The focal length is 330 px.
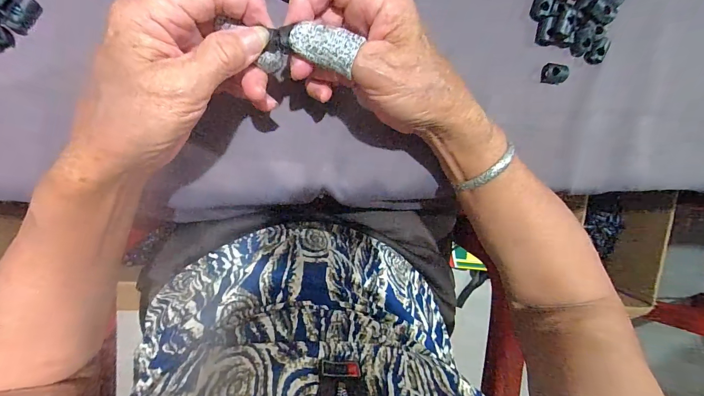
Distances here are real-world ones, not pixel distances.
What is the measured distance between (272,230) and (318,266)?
0.235ft

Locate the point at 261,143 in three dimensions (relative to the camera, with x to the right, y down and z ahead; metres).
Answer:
(-0.074, -0.045, 0.272)

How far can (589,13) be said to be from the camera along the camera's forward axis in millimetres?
282

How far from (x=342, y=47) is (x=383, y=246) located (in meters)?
0.223

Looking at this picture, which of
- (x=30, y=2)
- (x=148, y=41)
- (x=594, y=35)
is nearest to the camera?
(x=148, y=41)

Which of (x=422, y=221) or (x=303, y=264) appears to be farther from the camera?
(x=422, y=221)

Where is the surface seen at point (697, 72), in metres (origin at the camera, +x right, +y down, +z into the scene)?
(0.330, -0.120, 0.316)

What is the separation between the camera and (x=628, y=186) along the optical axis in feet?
1.022

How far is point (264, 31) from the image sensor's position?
0.193 meters

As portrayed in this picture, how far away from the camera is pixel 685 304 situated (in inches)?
35.68

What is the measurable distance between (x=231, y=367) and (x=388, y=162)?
0.190 metres

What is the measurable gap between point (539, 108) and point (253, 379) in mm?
317

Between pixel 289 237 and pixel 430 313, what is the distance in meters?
0.161

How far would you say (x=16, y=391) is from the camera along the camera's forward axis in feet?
0.736

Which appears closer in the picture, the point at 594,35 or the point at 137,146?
the point at 137,146

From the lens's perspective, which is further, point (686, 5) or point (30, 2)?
point (686, 5)

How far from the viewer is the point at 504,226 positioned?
268mm

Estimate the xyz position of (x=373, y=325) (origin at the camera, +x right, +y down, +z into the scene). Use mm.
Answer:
(17, 100, 260)

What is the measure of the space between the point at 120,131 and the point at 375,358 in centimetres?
20.8

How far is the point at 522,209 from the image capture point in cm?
25.7

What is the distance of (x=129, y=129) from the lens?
168mm

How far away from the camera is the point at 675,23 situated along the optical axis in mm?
308

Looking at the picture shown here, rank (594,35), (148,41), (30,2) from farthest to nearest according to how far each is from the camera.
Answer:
1. (594,35)
2. (30,2)
3. (148,41)
